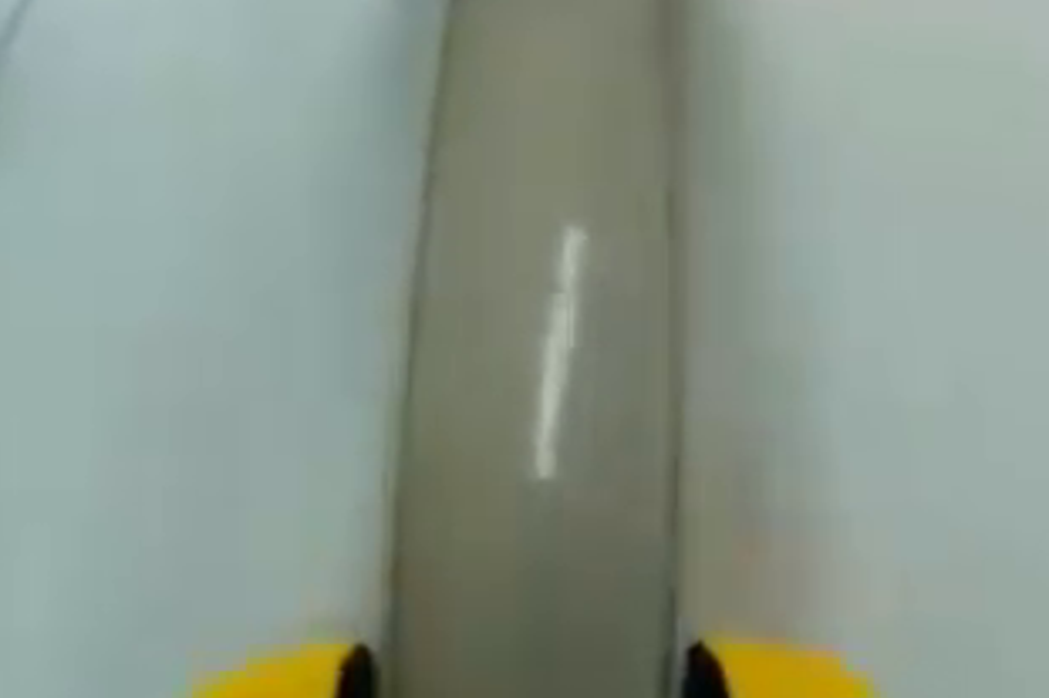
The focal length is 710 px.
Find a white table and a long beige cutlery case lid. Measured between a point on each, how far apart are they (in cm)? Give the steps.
White table: at (112, 416), depth ~ 14.2 cm
Long beige cutlery case lid: at (541, 349), depth ~ 12.9 cm
Offset across the image ~ 10.0 cm
Depth offset = 14.2 - 12.9 = 1.3 cm
Straight-line distance = sqrt(offset across the image**2 + depth offset**2) = sqrt(10.0**2 + 1.3**2) = 10.1 cm
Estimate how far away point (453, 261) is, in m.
0.135
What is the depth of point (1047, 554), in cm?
11.9
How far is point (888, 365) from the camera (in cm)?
13.3
